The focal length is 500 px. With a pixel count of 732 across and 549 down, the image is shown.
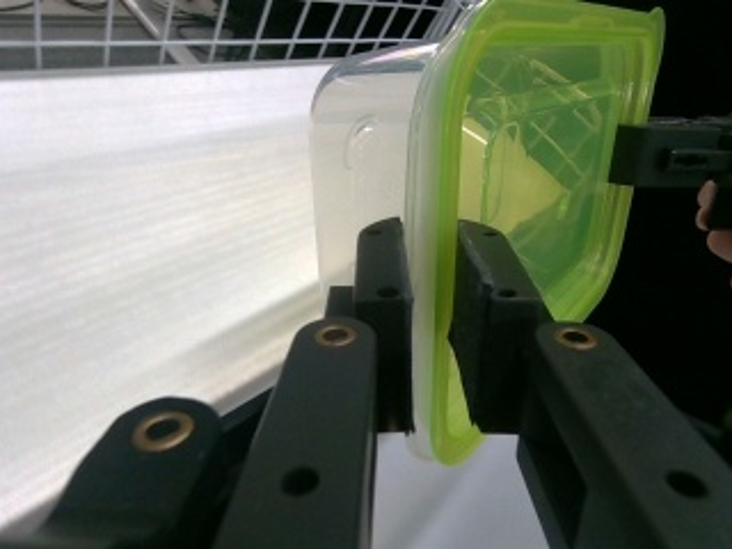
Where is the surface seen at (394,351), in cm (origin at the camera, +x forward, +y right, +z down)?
(8.2, 0.5, 1.3)

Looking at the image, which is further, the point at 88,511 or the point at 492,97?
the point at 492,97

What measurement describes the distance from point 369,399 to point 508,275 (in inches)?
1.50

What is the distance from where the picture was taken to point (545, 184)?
0.200 m

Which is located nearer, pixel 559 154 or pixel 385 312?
pixel 385 312

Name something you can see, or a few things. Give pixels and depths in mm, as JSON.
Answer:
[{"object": "translucent green lid", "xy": [531, 172], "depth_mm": 195}]

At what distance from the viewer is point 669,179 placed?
20.2cm

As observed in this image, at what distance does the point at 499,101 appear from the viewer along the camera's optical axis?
0.587ft

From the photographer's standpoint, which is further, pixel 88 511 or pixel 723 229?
pixel 723 229

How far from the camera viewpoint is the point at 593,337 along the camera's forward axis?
7.5 cm

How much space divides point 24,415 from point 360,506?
0.838ft

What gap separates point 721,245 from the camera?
0.236 m

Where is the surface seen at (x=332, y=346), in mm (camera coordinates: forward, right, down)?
(73, -5, 11)

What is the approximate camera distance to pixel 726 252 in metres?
0.235

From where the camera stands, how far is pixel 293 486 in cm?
5.4

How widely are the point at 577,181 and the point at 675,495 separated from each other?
0.180m

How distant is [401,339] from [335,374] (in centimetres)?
1.8

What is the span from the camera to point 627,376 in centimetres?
6.5
